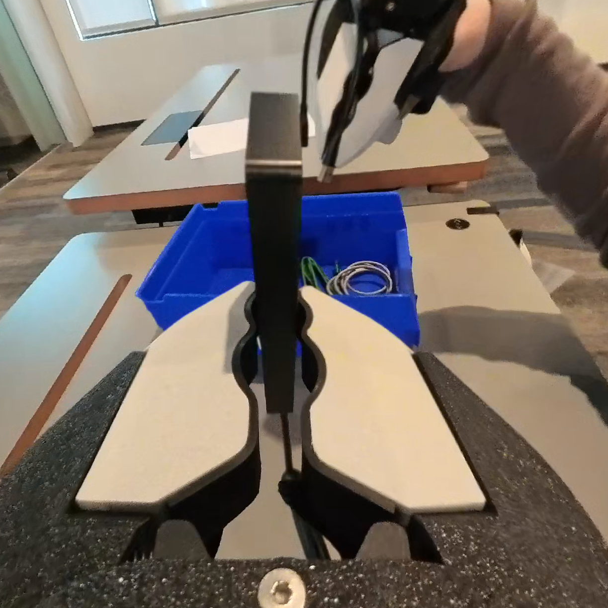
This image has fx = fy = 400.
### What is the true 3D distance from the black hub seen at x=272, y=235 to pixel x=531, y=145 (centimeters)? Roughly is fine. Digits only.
35

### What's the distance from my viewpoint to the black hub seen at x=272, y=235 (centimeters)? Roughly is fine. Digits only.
9

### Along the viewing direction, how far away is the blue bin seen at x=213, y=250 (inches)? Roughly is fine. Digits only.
24

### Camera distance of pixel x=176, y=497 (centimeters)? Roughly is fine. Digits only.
6

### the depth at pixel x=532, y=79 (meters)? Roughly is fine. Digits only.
0.33

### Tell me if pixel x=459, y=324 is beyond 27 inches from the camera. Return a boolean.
False

